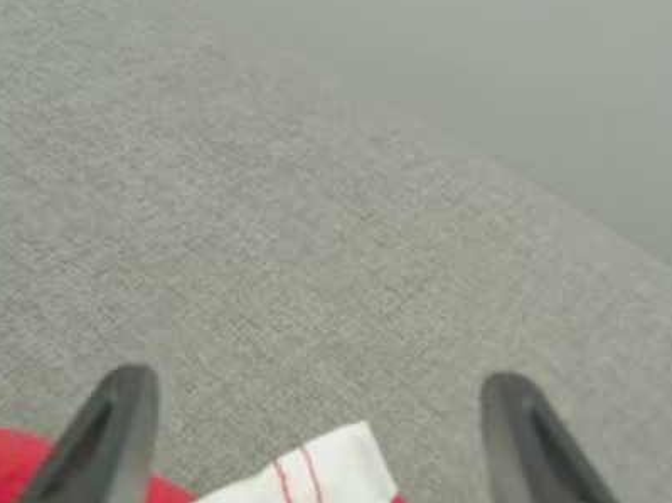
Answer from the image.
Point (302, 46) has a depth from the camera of 0.673 m.
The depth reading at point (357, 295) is 0.227 m.
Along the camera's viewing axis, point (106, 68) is 0.289 m out.
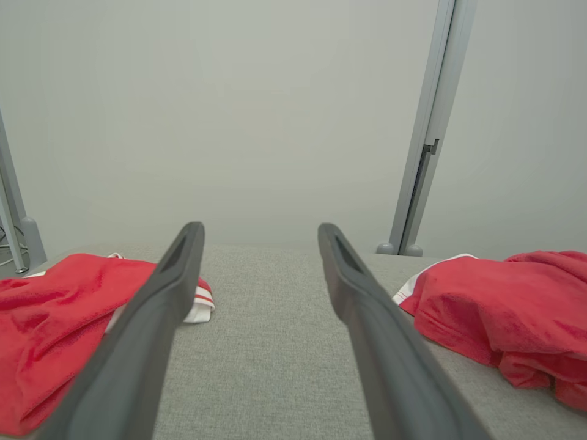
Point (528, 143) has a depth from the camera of 0.661 m.
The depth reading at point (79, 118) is 0.640 m.
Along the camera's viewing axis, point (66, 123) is 0.643 m out.
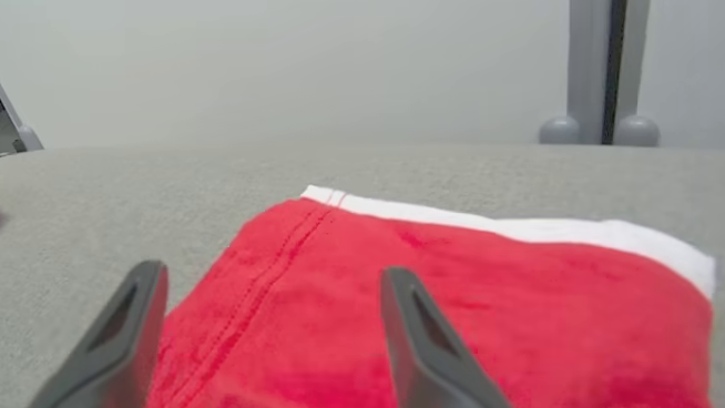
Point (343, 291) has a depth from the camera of 0.180 m.
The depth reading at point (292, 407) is 0.143 m.
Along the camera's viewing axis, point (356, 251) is 0.194 m out.
